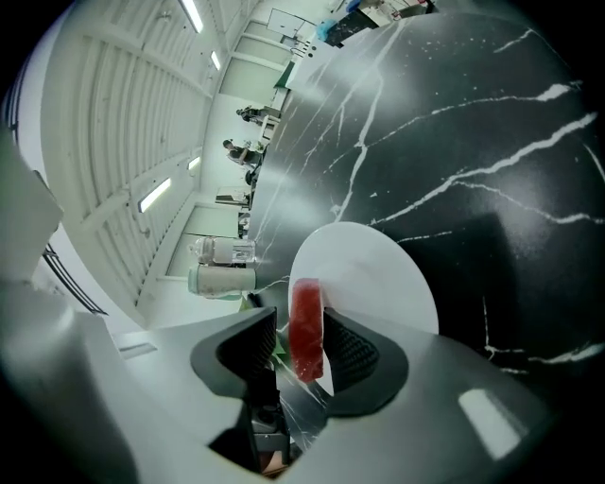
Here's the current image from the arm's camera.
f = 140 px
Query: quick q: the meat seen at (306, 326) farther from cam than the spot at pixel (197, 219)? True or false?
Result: False.
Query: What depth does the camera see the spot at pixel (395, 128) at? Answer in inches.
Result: 2.9 in.
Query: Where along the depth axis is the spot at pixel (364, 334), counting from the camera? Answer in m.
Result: 0.072 m.
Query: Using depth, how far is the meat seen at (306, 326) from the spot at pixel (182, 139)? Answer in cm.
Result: 510.9 cm.
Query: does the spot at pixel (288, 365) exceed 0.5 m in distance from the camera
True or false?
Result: False.
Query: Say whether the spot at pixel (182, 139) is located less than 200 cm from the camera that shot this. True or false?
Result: False.
